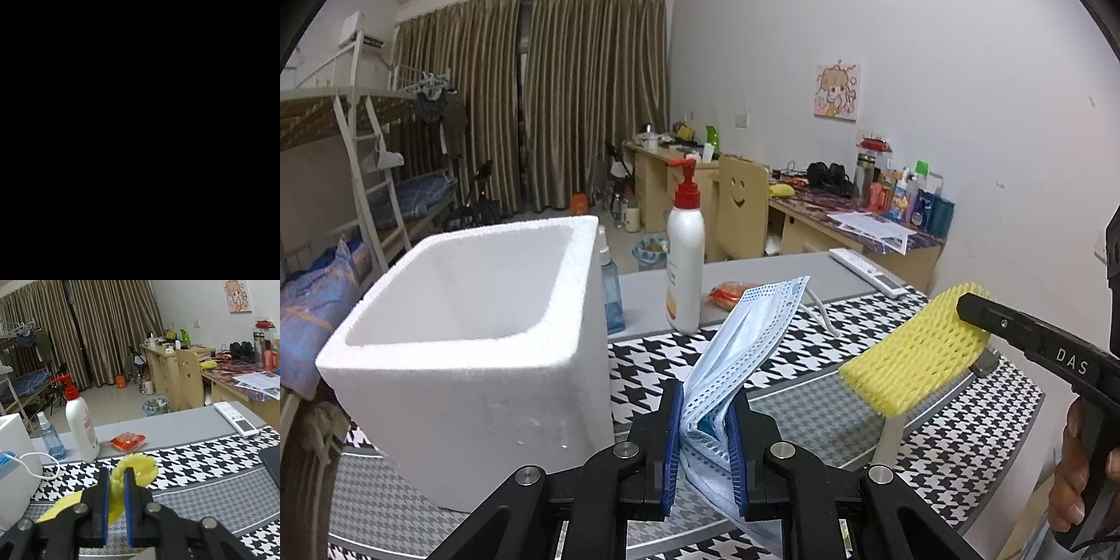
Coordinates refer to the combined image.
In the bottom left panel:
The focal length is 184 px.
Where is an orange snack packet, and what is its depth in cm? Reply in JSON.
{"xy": [128, 441], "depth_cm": 41.0}
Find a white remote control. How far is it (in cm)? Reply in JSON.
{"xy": [236, 420], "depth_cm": 38.7}
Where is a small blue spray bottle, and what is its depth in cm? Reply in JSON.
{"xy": [50, 435], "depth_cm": 41.9}
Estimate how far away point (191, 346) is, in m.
1.902
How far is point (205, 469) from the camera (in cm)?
30.9
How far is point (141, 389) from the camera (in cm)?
297.4
